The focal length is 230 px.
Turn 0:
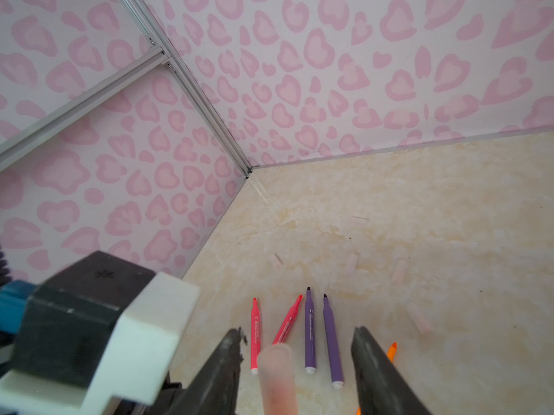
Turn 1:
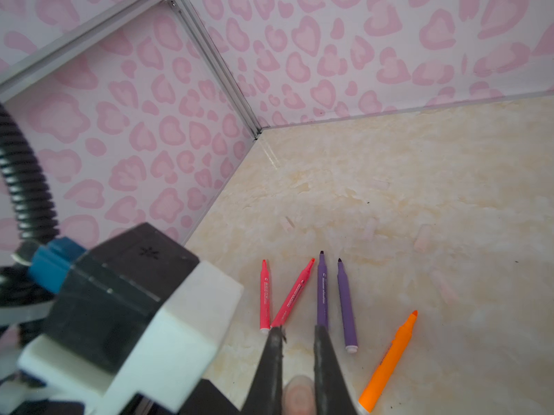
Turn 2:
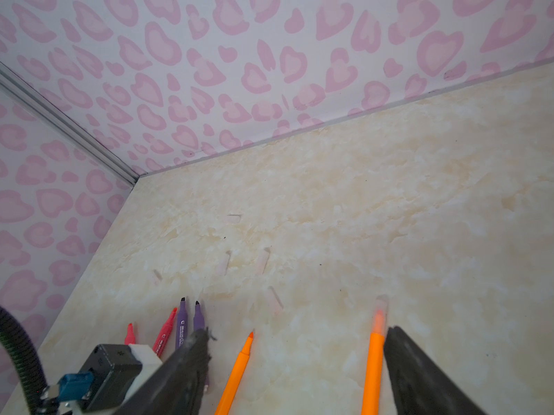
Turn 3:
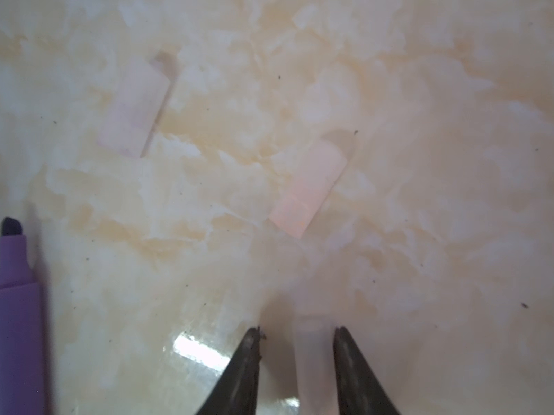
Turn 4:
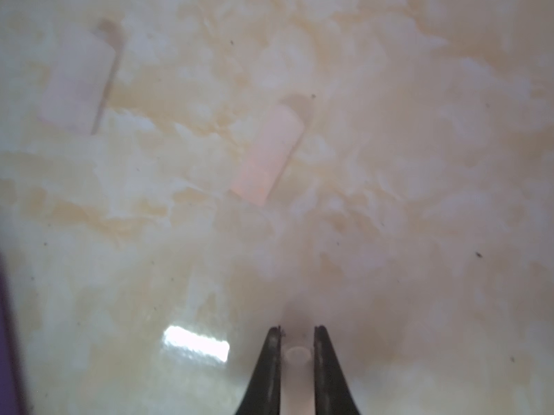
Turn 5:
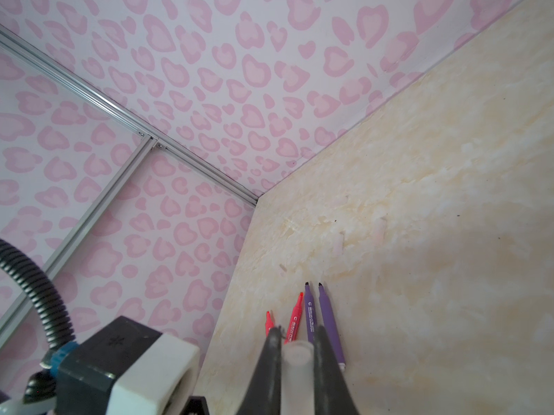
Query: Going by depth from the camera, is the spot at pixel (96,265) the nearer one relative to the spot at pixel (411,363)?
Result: no
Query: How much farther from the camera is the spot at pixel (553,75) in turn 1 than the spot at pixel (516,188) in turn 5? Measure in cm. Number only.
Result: 14.7
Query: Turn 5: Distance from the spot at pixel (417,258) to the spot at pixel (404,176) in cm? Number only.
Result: 13.1
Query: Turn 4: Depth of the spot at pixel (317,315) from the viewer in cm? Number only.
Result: 10.1
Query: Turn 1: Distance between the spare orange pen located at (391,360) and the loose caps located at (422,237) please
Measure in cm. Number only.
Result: 16.2
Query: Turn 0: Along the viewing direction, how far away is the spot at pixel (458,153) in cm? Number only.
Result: 44.2
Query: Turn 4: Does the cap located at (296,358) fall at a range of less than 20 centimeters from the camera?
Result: yes
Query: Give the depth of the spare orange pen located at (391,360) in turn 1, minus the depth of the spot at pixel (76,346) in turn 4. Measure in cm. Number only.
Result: 14.9
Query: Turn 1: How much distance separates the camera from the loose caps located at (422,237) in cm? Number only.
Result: 32.2
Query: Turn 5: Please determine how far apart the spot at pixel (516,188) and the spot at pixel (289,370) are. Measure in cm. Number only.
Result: 28.3
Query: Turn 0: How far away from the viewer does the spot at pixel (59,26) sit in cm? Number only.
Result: 52.2
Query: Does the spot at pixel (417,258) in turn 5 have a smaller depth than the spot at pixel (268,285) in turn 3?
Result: no
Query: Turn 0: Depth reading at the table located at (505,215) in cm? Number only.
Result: 32.9
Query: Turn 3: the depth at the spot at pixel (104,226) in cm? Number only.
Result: 11.0
